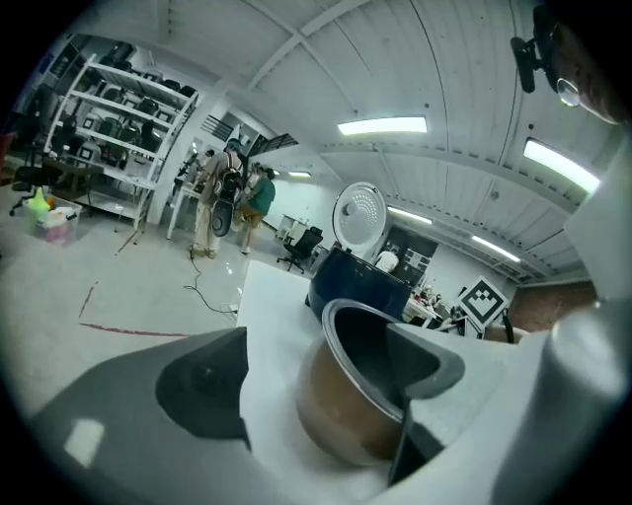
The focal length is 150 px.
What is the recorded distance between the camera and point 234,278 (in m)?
1.726

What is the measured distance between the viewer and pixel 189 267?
4.517ft

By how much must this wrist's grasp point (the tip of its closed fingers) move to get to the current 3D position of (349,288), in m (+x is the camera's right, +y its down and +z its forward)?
(0.067, 0.028, 0.237)

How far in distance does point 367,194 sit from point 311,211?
4208 mm

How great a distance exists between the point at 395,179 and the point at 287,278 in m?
3.475

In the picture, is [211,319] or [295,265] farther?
[295,265]

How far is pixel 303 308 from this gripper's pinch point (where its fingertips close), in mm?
357

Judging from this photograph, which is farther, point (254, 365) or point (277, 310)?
point (277, 310)

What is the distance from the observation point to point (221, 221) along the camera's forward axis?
169.4 centimetres

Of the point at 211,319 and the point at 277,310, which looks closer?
the point at 277,310

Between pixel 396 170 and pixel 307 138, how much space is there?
2.030 meters

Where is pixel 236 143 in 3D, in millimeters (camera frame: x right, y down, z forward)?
(-1031, -1421, 1505)

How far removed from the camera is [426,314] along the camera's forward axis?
1.582m

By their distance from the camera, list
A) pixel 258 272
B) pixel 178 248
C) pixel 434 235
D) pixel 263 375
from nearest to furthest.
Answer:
1. pixel 263 375
2. pixel 258 272
3. pixel 178 248
4. pixel 434 235

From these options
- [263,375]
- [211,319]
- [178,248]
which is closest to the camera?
[263,375]

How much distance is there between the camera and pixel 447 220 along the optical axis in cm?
283.8

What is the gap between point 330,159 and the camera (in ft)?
11.090

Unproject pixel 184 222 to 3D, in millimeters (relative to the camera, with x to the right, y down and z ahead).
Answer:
(-2378, -577, 2115)

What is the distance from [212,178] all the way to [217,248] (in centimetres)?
95.3

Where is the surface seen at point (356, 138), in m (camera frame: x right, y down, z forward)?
(0.725, -2.138, 2.290)

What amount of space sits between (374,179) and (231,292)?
3844mm

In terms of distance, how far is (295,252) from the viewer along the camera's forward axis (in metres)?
3.108

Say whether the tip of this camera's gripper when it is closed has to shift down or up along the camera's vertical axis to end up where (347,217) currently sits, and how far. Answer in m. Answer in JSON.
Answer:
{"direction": "up", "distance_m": 0.186}

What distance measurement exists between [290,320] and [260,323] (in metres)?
0.087

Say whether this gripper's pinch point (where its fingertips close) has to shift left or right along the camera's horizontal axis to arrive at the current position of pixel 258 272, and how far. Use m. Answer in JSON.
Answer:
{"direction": "left", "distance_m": 0.223}

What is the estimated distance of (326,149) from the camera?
298.2 centimetres

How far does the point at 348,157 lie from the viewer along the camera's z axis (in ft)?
9.956
